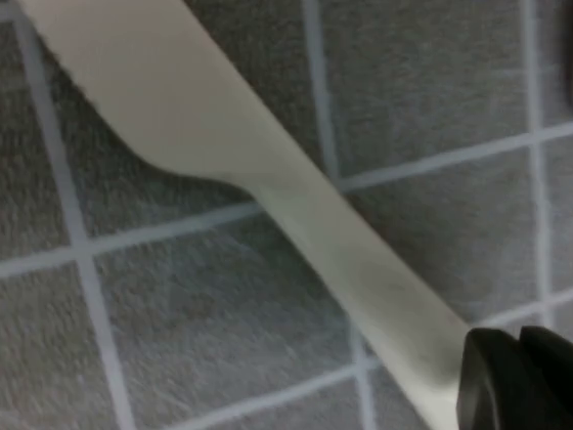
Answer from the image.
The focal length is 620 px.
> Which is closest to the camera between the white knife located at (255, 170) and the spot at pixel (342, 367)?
the white knife located at (255, 170)
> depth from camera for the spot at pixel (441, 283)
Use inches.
5.7in
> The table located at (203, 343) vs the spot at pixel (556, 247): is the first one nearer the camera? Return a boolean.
true
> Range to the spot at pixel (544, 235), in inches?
6.1in
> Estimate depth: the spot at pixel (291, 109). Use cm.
12.6cm
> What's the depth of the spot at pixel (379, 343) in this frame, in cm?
13.4cm
